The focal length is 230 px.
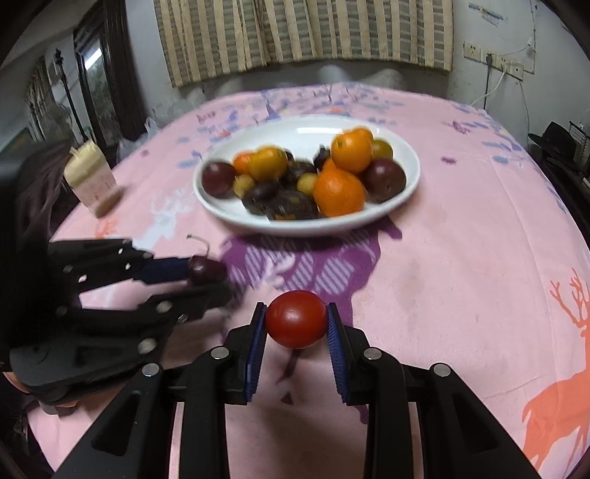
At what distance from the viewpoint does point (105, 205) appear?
0.299 metres

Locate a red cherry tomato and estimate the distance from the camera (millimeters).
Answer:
(296, 319), 101 millimeters

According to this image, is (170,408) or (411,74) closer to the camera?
(170,408)

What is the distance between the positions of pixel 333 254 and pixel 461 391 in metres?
0.142

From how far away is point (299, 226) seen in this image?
16.5 cm

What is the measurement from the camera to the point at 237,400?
0.063 meters

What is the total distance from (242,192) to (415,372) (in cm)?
21.2

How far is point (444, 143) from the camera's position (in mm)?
305

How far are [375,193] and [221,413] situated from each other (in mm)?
197

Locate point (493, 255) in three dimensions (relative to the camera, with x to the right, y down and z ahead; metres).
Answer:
(0.180, 0.012, 0.155)

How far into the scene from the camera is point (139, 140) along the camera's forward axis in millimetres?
1048

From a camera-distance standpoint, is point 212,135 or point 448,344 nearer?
point 448,344

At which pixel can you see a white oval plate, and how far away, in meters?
(410,182), 0.195 meters

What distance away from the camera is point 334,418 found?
0.103 meters

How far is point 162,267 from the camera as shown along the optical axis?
0.140 metres

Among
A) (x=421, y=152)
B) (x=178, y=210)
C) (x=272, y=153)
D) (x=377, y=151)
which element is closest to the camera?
(x=272, y=153)

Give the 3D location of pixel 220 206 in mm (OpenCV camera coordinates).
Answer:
(-75, -34, 227)

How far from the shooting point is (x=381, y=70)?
31.14 inches

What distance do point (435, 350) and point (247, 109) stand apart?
23.18 inches

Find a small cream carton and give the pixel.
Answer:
(91, 178)
